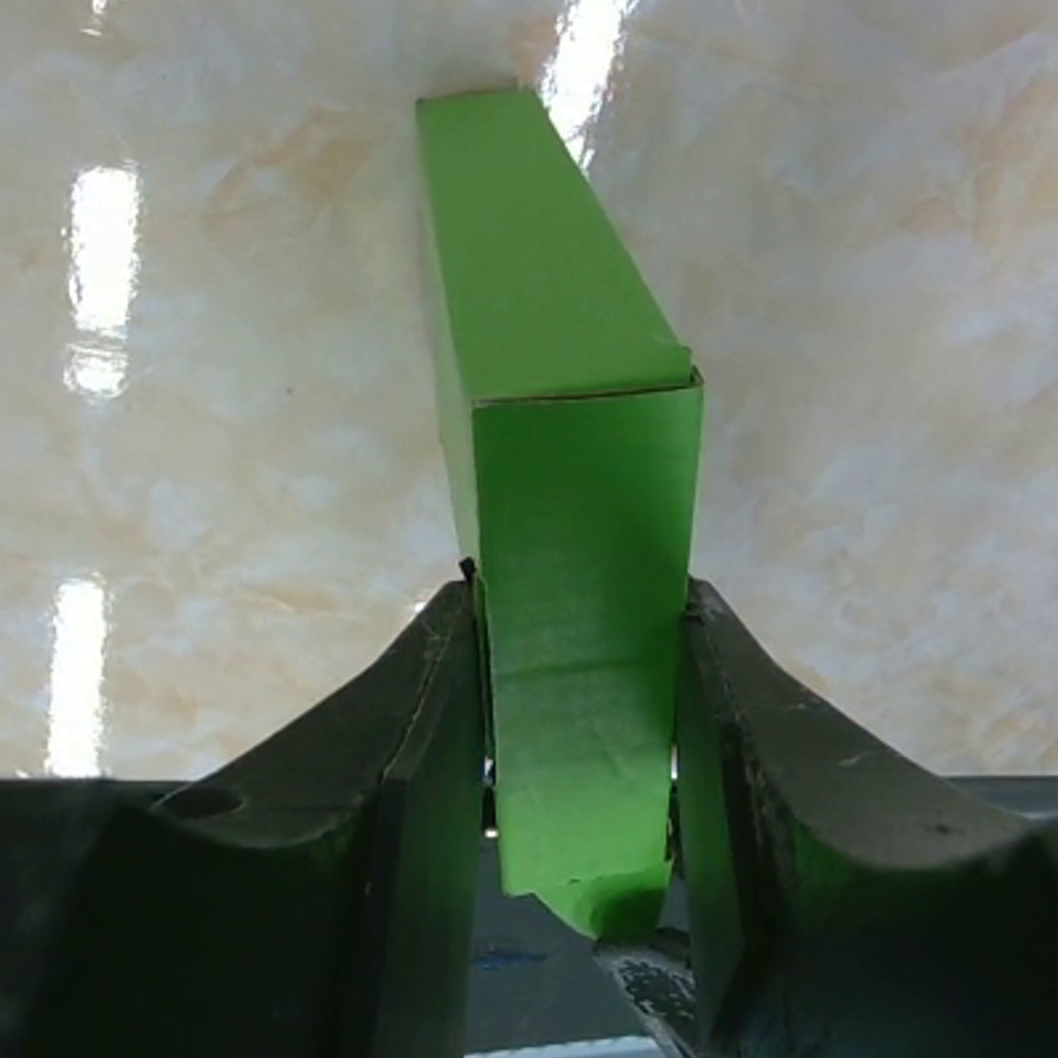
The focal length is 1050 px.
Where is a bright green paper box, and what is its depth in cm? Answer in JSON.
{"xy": [568, 382], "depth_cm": 10.7}
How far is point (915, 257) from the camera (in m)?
0.263
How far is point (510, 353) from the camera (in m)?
0.112
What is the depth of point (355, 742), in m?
0.086
